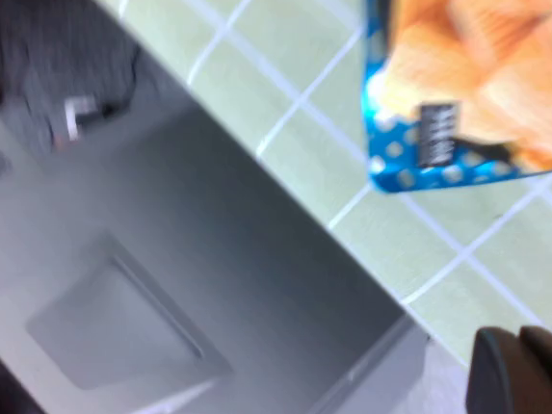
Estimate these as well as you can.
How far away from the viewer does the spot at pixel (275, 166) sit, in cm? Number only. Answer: 27.2
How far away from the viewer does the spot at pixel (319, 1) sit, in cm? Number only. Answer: 24.8
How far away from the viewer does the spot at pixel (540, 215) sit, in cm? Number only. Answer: 23.8
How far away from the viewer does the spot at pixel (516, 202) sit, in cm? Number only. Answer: 23.9
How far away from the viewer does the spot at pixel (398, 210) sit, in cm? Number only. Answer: 25.7
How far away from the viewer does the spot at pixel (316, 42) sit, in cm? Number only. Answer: 25.2
